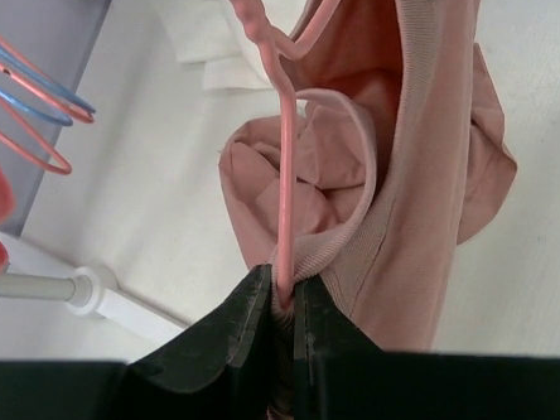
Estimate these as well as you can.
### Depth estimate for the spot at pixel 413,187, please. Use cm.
roughly 18.0 cm

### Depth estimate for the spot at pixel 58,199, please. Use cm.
roughly 63.7 cm

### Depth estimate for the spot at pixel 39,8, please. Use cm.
roughly 61.4 cm

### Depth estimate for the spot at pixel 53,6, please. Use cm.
roughly 62.7 cm

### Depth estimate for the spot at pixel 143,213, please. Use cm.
roughly 57.1 cm

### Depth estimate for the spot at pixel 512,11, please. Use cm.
roughly 42.2 cm

